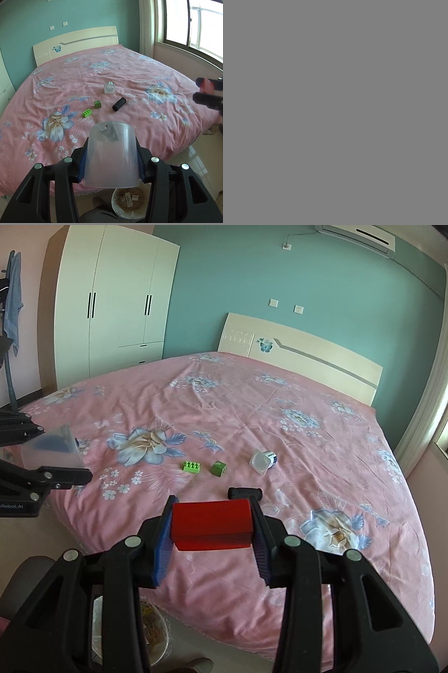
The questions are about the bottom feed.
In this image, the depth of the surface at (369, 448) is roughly 3.2 feet.
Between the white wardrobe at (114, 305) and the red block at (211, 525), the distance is 7.9 feet.
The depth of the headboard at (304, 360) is 6.3 feet.
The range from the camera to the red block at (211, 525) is 0.3 feet.
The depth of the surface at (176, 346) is 8.4 feet.
